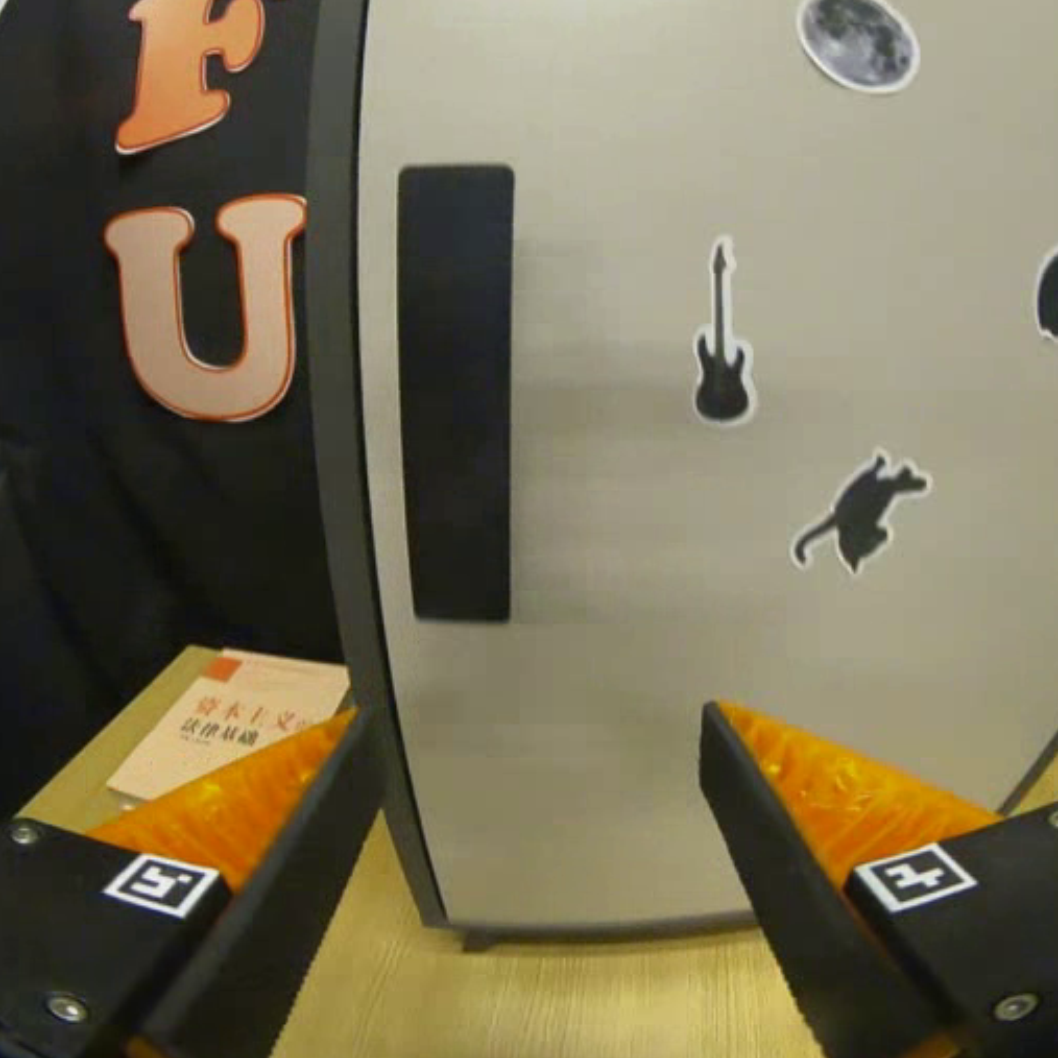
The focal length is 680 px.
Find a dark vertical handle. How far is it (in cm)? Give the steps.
Pixel: (441, 483)
Endpoints: (400, 392), (510, 393)
Apparent size = sqrt((510 - 400)^2 + (393 - 392)^2) = 110 px
Actual size: about 2.8 cm
Depth = focal length * actual size / apparent size = 680 * 2.8 / 110 = 17.3 cm
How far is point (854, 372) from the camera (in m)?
0.167
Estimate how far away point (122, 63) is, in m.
0.613
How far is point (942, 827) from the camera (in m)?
0.077
